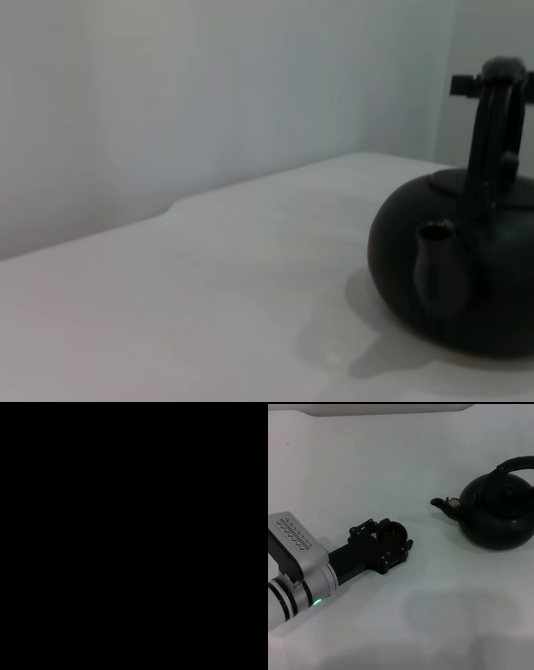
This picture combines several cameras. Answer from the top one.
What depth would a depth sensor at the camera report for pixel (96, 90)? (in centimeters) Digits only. 43.0
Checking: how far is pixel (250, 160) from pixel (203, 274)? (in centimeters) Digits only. 20.9
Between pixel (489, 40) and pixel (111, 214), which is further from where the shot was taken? pixel (489, 40)
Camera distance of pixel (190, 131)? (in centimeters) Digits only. 51.0
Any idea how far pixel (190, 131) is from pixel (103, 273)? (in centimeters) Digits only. 17.2
